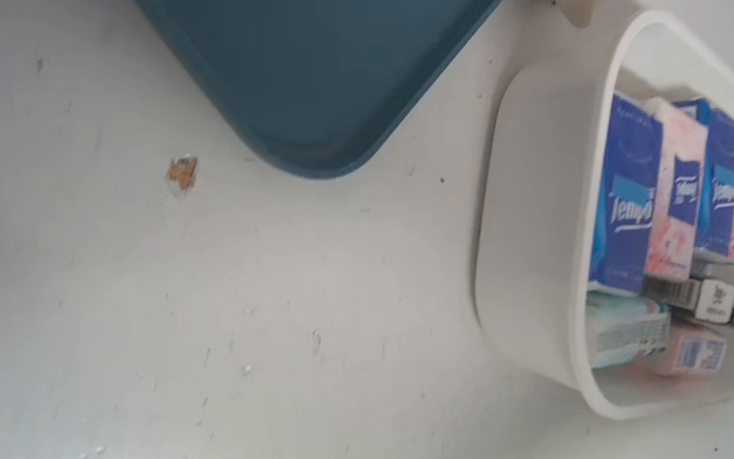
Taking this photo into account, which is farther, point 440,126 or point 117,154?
point 440,126

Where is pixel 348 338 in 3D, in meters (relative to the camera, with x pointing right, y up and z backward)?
(-0.008, -0.042, -0.222)

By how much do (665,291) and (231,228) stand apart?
0.768 ft

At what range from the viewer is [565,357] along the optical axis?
0.739 feet

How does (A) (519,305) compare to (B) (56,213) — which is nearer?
(B) (56,213)

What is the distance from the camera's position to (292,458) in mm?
209

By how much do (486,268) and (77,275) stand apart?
17.4 cm

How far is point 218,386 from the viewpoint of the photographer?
186 mm

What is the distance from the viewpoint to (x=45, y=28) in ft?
0.47

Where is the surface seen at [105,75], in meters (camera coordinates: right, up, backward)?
(-0.077, 0.043, -0.154)

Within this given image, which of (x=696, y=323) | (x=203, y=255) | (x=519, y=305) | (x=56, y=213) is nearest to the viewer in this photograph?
(x=56, y=213)

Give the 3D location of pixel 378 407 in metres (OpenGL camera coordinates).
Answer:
(0.005, -0.073, -0.236)

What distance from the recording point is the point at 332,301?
215 mm

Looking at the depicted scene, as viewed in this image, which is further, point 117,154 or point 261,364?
point 261,364

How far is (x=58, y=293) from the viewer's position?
151 mm

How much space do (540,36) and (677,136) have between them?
82mm

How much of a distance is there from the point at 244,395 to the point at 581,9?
22.1 centimetres

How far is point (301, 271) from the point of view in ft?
0.67

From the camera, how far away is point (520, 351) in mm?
254

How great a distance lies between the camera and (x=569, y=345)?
217mm

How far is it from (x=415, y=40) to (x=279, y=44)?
0.07 metres

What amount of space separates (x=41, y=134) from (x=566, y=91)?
194 mm

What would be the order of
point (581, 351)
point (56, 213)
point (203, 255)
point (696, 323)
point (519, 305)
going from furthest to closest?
point (696, 323)
point (519, 305)
point (581, 351)
point (203, 255)
point (56, 213)
